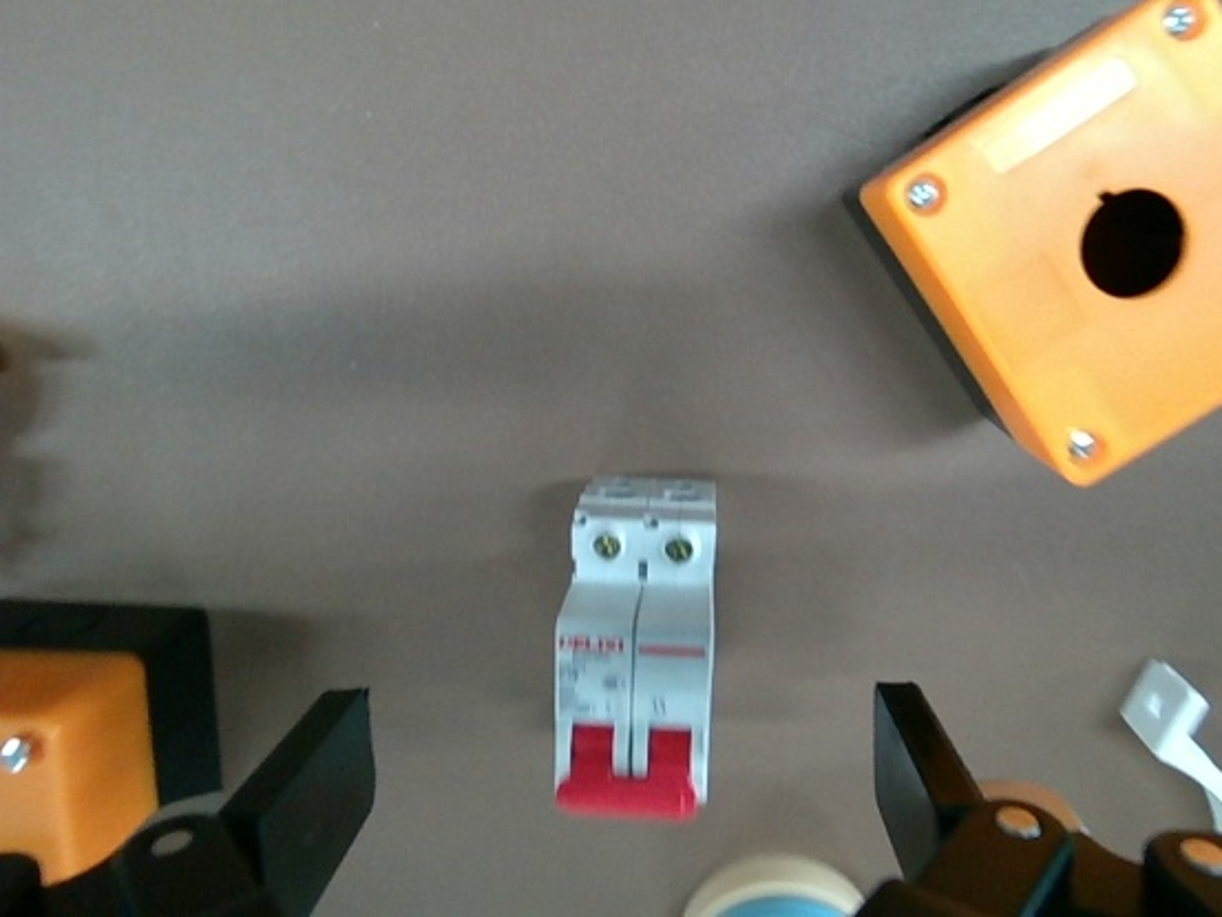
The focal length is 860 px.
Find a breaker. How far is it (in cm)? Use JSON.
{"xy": [637, 613], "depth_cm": 20.0}
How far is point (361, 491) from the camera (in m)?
0.257
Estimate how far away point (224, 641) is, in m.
0.268
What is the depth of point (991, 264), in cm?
17.4
